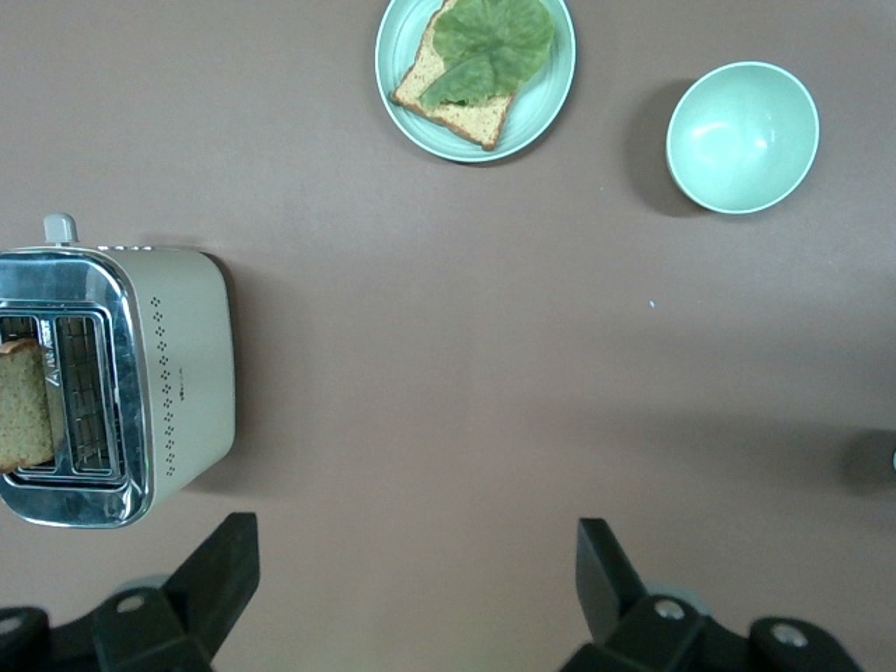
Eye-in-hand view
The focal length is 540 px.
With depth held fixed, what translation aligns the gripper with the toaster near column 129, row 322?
0.260 m left, 0.053 m up
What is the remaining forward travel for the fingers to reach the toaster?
0.291 m
